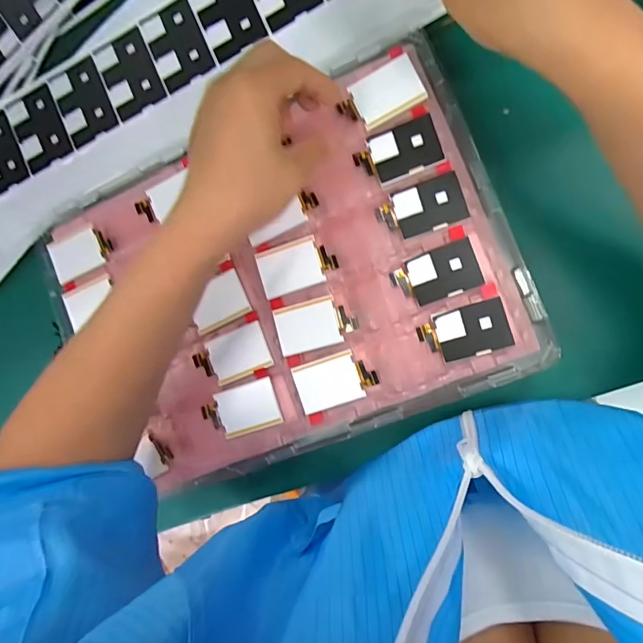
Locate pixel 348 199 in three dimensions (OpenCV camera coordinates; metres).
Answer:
(0.019, -0.088, 0.311)

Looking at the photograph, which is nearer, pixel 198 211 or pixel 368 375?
pixel 198 211

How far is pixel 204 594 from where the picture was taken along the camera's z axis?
0.191 meters

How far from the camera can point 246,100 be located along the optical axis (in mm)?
217

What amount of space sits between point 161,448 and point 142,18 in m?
0.344

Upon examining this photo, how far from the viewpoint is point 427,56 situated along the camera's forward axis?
1.005 ft

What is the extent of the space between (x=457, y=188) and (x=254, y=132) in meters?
0.146

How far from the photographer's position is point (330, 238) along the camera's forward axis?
31.5cm

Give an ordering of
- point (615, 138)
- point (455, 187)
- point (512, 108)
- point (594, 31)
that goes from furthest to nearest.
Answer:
point (512, 108)
point (455, 187)
point (615, 138)
point (594, 31)

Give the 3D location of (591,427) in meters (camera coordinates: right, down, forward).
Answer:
(0.148, 0.058, 0.238)

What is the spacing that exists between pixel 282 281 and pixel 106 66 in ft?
0.769

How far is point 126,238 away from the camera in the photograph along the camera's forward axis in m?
0.340

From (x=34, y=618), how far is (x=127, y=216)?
10.30 inches

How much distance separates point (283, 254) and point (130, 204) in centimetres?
12.8

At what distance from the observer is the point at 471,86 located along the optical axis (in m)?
0.321

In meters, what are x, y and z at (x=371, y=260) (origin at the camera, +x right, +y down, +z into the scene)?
(0.036, -0.043, 0.306)

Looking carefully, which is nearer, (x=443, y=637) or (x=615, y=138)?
(x=443, y=637)

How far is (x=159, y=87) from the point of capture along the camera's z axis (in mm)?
351

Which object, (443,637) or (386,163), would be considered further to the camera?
(386,163)

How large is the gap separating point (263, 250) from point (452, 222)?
5.36 inches

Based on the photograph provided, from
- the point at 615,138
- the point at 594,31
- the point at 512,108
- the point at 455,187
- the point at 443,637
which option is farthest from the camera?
the point at 512,108

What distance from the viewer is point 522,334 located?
11.49 inches

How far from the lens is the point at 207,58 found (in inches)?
13.60
